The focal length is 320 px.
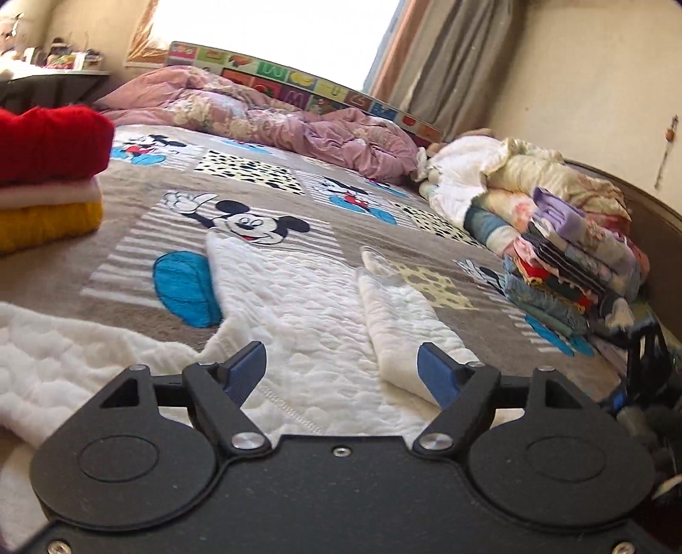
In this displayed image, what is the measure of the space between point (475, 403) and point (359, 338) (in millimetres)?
204

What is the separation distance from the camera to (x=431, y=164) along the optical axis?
143.9 centimetres

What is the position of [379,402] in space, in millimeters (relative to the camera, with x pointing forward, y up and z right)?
(219, -94, 27)

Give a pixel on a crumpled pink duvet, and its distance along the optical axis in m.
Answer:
[273,124], 1.255 m

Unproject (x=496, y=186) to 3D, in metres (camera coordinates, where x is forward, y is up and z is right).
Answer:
(1.022, 0.314, 0.552)

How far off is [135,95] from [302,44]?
909 mm

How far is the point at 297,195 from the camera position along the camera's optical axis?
2.275 ft

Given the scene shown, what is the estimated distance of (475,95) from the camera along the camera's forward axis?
168.2cm

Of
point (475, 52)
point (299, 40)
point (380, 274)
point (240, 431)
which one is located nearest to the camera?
point (240, 431)

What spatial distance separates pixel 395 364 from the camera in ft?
0.776

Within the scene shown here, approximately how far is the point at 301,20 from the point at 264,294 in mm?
1730

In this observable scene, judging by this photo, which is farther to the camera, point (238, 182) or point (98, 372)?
point (238, 182)

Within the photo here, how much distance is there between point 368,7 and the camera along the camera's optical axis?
4.489 ft

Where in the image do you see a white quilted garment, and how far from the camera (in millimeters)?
(298,307), 284 millimeters

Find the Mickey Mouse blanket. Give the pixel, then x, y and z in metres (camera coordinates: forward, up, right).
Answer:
[141,196], at (0.401, 0.117, -0.306)

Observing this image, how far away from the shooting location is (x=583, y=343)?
0.541 metres

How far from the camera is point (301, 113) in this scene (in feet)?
4.885

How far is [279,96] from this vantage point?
1.486 m

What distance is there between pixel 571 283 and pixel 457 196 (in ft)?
2.278

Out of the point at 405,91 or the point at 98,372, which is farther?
the point at 405,91
